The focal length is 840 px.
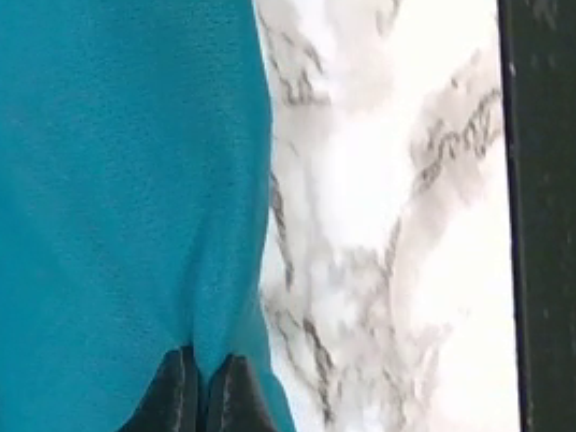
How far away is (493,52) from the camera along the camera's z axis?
266 millimetres

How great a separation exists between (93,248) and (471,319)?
13.7cm

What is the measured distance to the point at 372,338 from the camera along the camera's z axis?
9.61 inches

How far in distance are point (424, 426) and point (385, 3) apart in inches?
4.93

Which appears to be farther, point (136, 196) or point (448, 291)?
point (448, 291)

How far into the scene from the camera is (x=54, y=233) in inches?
6.67

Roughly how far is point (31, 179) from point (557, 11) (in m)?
0.185

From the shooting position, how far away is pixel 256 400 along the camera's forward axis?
121 mm

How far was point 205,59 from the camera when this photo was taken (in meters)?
0.151

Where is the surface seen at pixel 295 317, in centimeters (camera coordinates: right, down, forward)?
(0.2, 2.8, 23.4)

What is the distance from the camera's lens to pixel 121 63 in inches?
6.10

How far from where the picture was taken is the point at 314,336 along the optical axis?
0.237 meters

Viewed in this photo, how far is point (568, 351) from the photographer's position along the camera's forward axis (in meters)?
0.273

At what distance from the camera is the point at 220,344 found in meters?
0.138

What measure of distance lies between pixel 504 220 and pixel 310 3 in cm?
8.9

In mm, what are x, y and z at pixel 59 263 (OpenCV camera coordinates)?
(-47, 10, 170)

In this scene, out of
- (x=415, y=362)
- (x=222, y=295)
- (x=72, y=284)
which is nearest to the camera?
(x=222, y=295)

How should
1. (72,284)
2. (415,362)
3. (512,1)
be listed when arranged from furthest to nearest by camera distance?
(512,1) → (415,362) → (72,284)

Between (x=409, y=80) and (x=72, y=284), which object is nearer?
(x=72, y=284)

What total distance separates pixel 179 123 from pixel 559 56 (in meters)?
0.168

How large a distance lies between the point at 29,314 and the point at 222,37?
0.074m

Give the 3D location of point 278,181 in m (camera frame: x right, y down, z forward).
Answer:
(-0.003, -0.009, 0.234)
